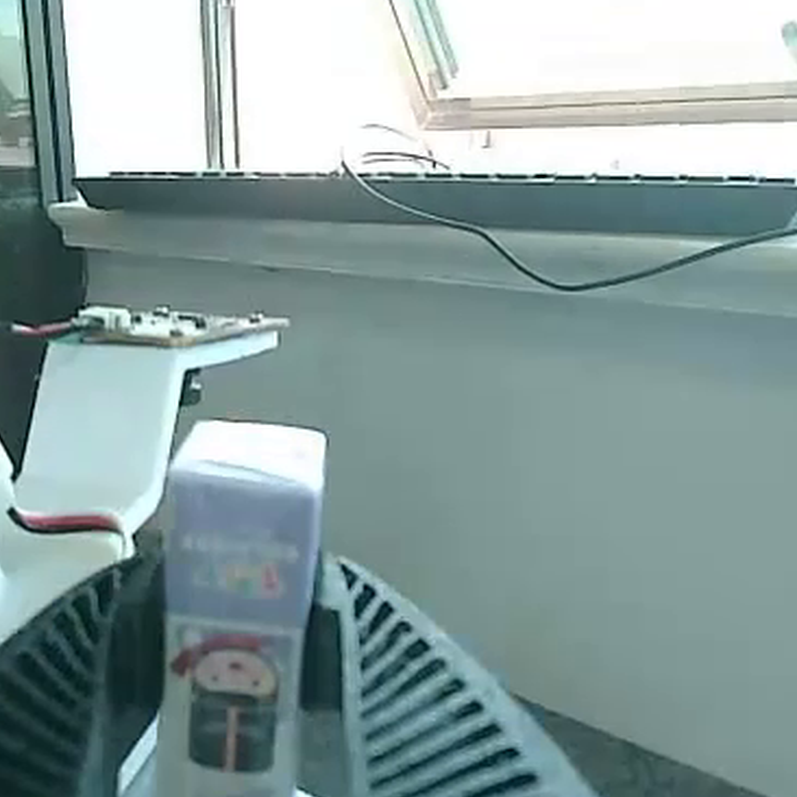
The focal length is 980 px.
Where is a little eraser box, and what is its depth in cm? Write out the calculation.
Location: (242, 519)
Edges: (166, 664), (300, 672)
Span in pixels = sqrt((300 - 166)^2 + (672 - 664)^2) = 134 px
Real span: about 1.6 cm
Depth = focal length * real span / span in pixels = 980 * 1.6 / 134 = 11.7 cm
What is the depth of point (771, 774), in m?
0.464
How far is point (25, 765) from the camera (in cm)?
8.8
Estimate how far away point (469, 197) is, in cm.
48.5
